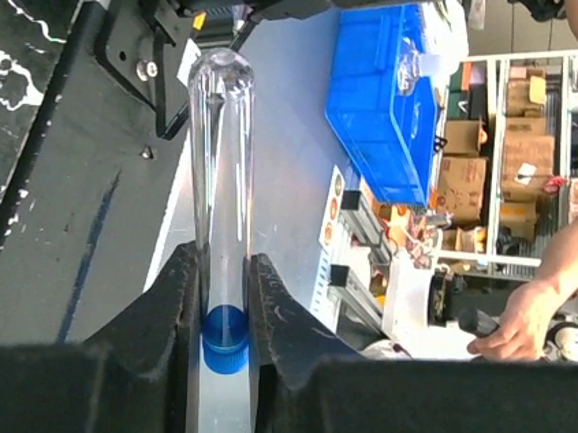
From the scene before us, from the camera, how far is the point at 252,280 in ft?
0.39

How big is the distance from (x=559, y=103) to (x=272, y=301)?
13.703 ft

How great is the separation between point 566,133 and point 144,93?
387.9 cm

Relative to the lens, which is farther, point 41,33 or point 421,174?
point 421,174

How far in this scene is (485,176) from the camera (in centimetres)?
372.2

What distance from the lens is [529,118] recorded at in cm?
381.0

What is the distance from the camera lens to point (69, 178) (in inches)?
11.36

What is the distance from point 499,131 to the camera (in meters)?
3.81

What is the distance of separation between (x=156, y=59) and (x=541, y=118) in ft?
12.90

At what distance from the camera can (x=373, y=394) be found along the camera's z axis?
0.142 feet

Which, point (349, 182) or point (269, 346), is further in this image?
point (349, 182)

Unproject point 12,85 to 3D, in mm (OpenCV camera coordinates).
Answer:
(-138, -66, 251)

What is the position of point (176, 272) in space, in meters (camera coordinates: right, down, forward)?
(-0.025, 0.012, 0.117)

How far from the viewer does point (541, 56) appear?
3.86m

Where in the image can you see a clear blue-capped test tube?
(222, 172)

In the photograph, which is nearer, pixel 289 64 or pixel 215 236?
pixel 215 236

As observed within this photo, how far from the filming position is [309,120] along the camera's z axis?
62.0 cm

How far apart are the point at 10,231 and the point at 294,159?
37.1cm
